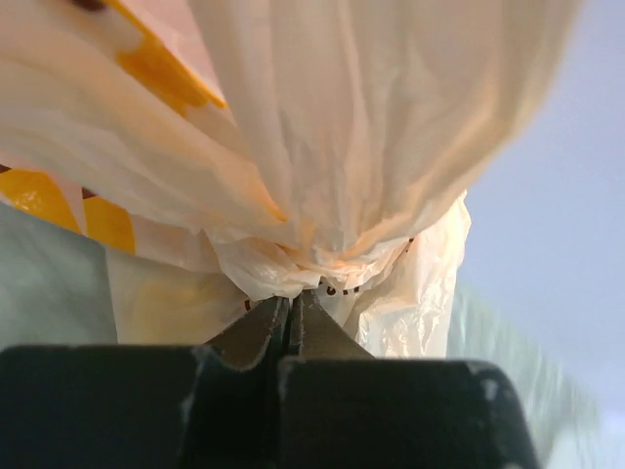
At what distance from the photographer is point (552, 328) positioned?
47.6cm

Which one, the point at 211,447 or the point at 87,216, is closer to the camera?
the point at 211,447

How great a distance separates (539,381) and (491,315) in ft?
0.60

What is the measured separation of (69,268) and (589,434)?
875 mm

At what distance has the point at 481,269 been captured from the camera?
1.320ft

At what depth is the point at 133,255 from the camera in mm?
196

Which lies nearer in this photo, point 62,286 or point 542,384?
point 62,286

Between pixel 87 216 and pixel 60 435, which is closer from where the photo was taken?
pixel 60 435

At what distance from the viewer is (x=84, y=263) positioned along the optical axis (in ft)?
0.62

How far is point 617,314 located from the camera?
15.94 inches

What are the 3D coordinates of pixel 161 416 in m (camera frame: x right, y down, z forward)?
(-0.012, 0.014, 0.031)

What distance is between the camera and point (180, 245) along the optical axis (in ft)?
0.61

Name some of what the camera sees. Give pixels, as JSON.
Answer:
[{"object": "bag", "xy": [372, 117]}, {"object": "bunched knot", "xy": [326, 256]}]

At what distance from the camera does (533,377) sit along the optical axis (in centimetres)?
54.5

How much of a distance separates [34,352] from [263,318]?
0.07 meters

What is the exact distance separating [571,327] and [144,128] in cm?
51.6

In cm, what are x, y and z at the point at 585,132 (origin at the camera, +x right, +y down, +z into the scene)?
(17.9, -6.8, 24.7)

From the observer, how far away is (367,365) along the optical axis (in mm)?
33
